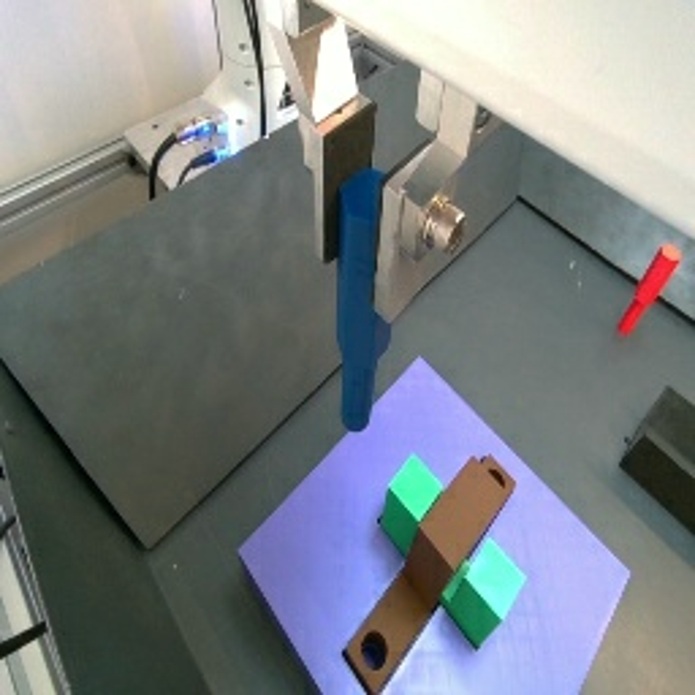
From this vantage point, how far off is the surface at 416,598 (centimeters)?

32.1 centimeters

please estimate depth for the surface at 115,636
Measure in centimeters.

27.4 centimeters

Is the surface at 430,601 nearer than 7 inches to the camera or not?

no

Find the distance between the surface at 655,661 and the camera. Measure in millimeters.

364 millimeters

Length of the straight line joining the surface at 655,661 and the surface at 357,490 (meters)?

0.280 meters

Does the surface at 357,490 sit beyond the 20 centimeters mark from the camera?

yes

